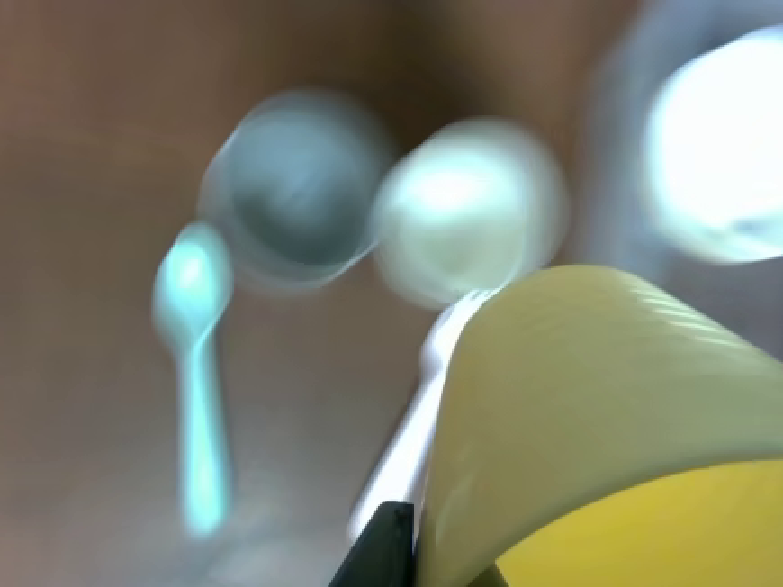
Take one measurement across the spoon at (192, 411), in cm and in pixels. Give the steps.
Physical span: about 17.2 cm
Opposite edges: (192, 224), (192, 533)
Span in pixels = 533 - 224 = 309 px
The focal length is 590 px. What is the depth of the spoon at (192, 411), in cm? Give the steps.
Depth = focal length * physical span / span in pixels = 590 * 17.2 / 309 = 32.8 cm
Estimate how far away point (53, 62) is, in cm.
31.1
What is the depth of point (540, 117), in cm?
36.1
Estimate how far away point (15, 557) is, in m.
0.307
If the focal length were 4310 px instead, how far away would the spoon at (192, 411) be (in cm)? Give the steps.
Depth = focal length * physical span / span in pixels = 4310 * 17.2 / 309 = 239.9 cm
